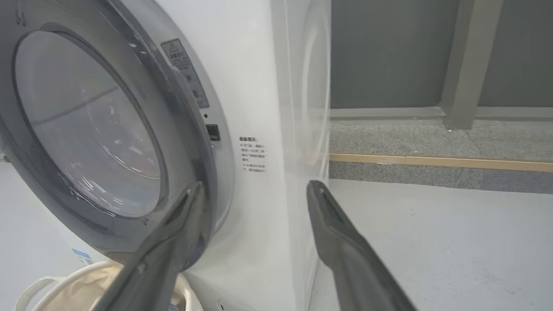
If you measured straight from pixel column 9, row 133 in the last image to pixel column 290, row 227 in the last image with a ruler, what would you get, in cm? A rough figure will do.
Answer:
~52 cm
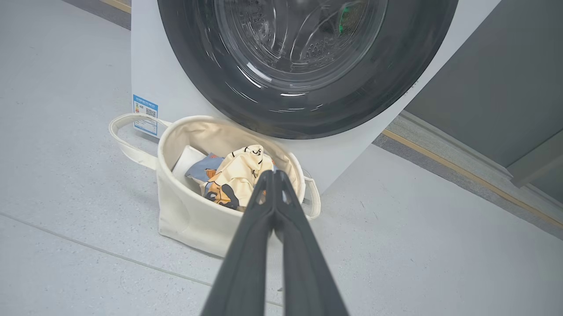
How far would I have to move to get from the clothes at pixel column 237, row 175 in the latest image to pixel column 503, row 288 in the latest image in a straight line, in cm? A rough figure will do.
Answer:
~129 cm
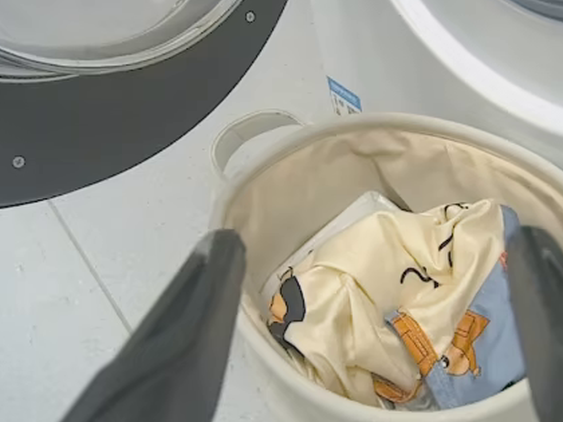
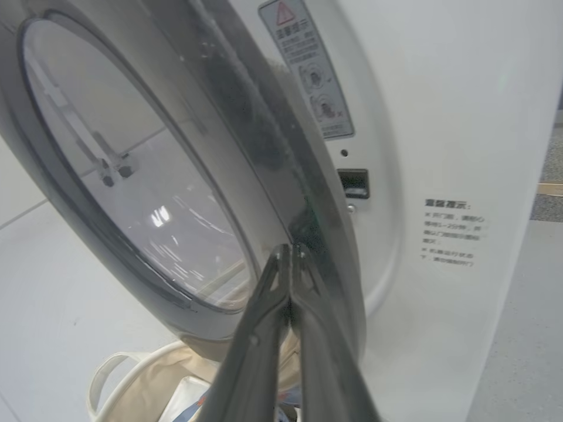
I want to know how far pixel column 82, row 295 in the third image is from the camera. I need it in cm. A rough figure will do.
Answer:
~81 cm
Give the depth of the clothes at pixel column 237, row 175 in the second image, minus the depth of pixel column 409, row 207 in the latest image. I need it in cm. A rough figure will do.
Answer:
22 cm
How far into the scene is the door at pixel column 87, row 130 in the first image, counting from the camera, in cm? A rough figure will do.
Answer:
~45 cm
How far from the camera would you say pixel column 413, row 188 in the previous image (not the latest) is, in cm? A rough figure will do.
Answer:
~59 cm
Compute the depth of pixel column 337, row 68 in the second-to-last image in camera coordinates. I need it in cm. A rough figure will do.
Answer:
~74 cm
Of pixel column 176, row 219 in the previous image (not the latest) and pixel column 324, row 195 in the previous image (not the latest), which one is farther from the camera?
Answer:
Pixel column 176, row 219 in the previous image (not the latest)
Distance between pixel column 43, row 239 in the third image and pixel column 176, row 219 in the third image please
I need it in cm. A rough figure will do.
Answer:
~17 cm
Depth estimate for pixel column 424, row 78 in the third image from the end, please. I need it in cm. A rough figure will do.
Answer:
~43 cm
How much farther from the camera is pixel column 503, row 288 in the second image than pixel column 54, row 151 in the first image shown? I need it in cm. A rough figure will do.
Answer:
41 cm
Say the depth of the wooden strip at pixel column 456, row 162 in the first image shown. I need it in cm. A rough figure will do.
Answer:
~91 cm
